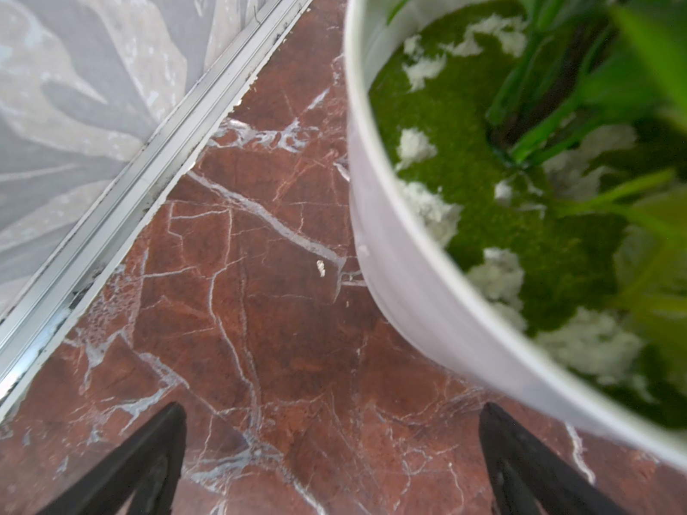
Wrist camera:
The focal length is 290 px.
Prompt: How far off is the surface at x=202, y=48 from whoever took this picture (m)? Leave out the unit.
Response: 0.24

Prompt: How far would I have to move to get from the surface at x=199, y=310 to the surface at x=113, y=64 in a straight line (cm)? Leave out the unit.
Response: 17

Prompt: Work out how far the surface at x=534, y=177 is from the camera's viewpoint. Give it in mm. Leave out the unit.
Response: 79

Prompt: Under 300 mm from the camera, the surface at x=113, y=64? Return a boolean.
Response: true

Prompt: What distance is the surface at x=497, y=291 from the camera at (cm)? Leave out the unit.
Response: 7

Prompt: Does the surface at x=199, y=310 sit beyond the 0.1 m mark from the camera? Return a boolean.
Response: true

